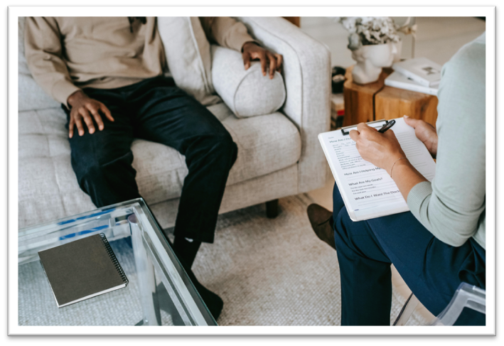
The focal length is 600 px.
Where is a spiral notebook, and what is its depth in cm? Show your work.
Pixel: (82, 269)
Opposite edges: (45, 273), (120, 266)
Apparent size = √((120 - 45)² + (273 - 266)²) = 75 px
Real size ≈ 18.3 cm
Depth = focal length · real size / apparent size = 600 · 18.3 / 75 = 146.4 cm
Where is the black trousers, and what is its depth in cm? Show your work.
Pixel: (165, 128)
Opposite edges: (63, 107), (225, 182)
Apparent size = √((225 - 63)² + (182 - 107)²) = 179 px
Real size ≈ 56.9 cm
Depth = focal length · real size / apparent size = 600 · 56.9 / 179 = 190.7 cm
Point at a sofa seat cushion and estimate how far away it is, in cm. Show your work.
Pixel: (148, 160)
Opposite edges: (18, 175), (300, 143)
Apparent size = √((300 - 18)² + (175 - 143)²) = 284 px
Real size ≈ 93.3 cm
Depth = focal length · real size / apparent size = 600 · 93.3 / 284 = 197.1 cm
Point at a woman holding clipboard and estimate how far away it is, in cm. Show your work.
Pixel: (431, 206)
Opposite edges: (374, 323), (483, 35)
Apparent size = √((483 - 374)² + (323 - 35)²) = 308 px
Real size ≈ 68.7 cm
Depth = focal length · real size / apparent size = 600 · 68.7 / 308 = 133.8 cm
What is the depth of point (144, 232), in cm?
161.9
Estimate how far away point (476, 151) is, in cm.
117.9
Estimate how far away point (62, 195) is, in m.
1.884
